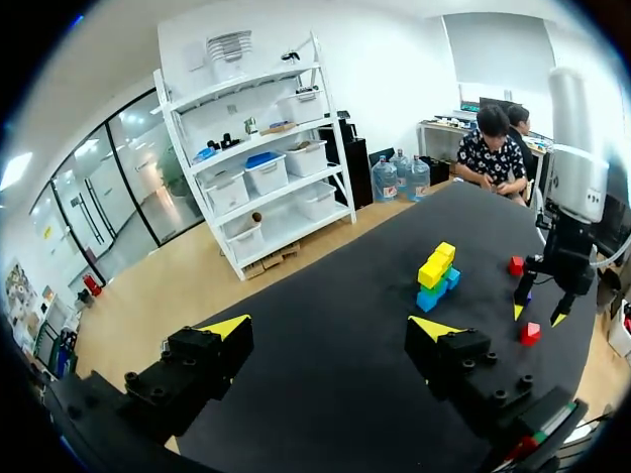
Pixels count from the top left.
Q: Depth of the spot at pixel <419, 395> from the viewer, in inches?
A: 8.7 in
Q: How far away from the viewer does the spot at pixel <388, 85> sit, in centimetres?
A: 186.6 cm
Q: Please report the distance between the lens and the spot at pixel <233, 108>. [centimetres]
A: 144.3 cm
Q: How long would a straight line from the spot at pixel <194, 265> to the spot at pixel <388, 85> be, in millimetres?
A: 2904 mm
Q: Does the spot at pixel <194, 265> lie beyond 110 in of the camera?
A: No
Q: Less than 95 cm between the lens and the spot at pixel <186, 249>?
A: No
